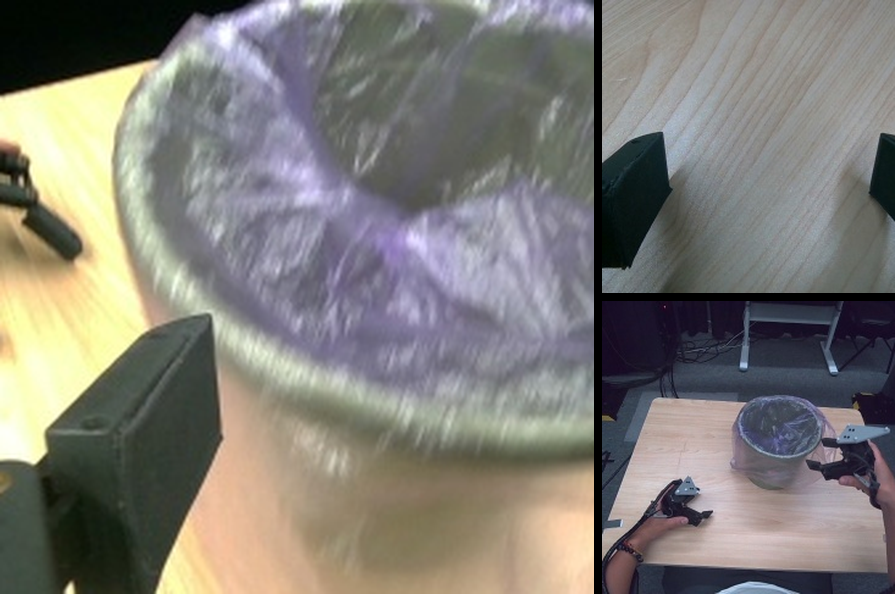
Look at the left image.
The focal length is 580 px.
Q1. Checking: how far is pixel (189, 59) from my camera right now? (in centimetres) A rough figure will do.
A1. 21 centimetres.

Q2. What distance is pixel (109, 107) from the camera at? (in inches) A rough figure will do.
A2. 21 inches.

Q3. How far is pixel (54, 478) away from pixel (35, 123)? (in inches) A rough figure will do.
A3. 20 inches.

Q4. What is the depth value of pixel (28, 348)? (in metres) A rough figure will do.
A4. 0.37 metres.

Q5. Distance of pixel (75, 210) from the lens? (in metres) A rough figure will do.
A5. 0.45 metres.

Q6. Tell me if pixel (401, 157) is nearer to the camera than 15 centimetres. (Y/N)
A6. N.

